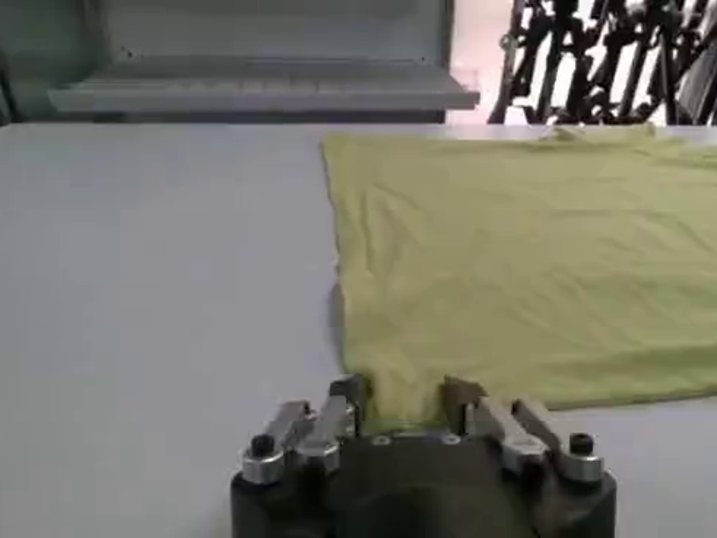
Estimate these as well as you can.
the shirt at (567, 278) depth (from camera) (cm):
31.5
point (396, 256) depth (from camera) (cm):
33.5
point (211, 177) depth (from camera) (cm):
45.5
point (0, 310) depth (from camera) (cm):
27.6
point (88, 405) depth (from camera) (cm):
21.8
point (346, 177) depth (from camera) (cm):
45.6
